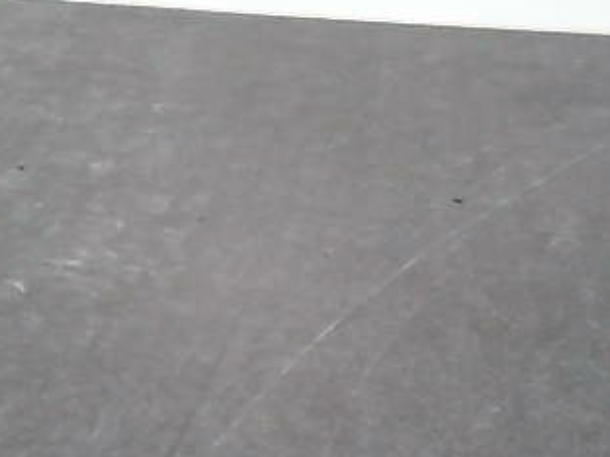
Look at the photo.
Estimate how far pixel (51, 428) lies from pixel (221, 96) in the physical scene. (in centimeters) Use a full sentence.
Measured point to point, pixel (221, 96) and pixel (51, 428) are 31.0 cm apart.
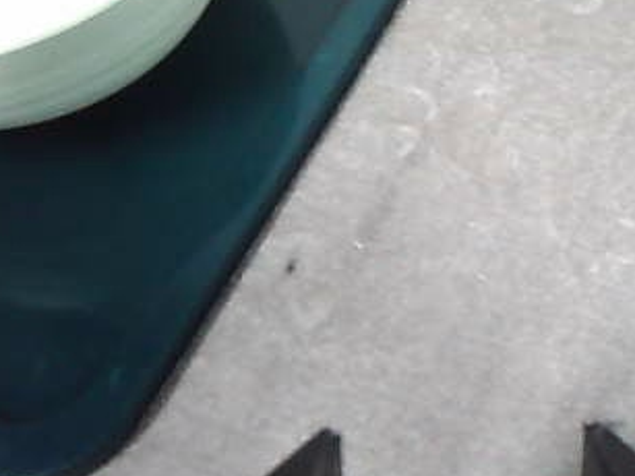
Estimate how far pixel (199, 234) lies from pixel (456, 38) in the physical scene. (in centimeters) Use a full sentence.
Measured point to point, pixel (456, 38) and pixel (199, 234) are 9.1 cm apart.
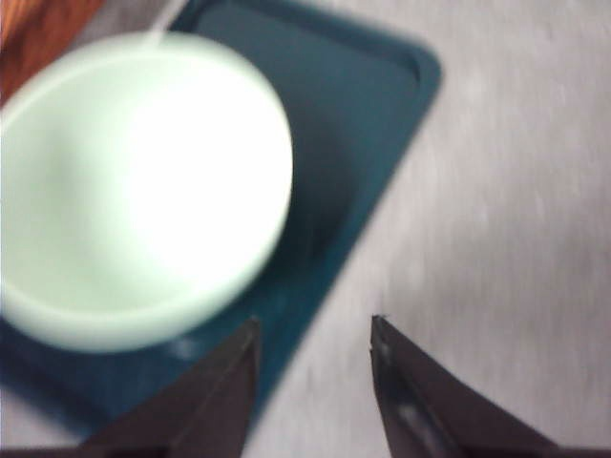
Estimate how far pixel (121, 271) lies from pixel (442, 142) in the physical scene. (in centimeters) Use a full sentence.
Measured point to point, pixel (442, 142) and pixel (121, 271) are 17.3 cm apart.
